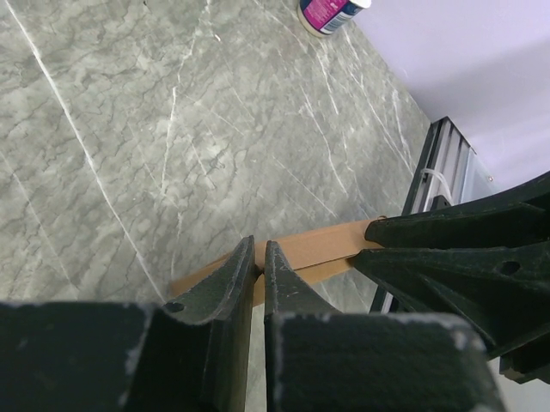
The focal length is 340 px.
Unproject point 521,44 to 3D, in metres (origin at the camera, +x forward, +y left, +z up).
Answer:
(0.455, -0.338, 0.225)

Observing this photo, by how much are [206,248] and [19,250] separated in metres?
0.109

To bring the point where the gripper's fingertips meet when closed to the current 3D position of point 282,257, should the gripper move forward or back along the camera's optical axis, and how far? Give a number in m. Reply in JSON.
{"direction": "back", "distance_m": 0.030}

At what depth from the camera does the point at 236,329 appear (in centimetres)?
7.6

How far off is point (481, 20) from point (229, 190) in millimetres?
444

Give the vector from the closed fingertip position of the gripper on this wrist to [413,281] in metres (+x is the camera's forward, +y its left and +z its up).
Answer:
(0.022, -0.078, -0.020)

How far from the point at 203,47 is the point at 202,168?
120 millimetres

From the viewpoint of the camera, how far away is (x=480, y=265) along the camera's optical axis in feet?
0.474

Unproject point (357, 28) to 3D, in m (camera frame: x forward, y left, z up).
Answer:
(0.490, -0.123, 0.264)

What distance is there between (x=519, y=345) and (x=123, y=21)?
32.3cm

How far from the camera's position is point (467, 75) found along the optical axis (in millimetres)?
511

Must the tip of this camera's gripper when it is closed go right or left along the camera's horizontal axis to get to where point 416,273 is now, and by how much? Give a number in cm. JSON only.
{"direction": "right", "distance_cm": 7.7}

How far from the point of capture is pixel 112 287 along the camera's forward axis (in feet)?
0.651

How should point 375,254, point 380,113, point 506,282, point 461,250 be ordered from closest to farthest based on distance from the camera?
point 506,282, point 461,250, point 375,254, point 380,113

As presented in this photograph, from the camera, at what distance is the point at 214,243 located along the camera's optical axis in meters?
0.247

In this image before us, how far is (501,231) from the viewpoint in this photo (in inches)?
6.45

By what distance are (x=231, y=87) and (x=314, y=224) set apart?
14.6 centimetres

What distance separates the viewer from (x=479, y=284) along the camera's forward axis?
147 millimetres

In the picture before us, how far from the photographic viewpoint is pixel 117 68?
24.4 centimetres

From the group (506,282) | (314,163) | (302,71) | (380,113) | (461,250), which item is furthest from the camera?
(380,113)

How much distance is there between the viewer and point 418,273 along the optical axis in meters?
0.167

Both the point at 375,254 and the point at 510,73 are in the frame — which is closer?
the point at 375,254

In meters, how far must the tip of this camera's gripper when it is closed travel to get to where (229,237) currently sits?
0.110

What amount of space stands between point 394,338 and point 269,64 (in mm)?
353

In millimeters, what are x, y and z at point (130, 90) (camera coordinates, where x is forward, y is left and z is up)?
(245, 105, 86)

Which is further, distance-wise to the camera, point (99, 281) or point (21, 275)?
point (99, 281)

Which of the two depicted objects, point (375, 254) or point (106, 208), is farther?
point (106, 208)
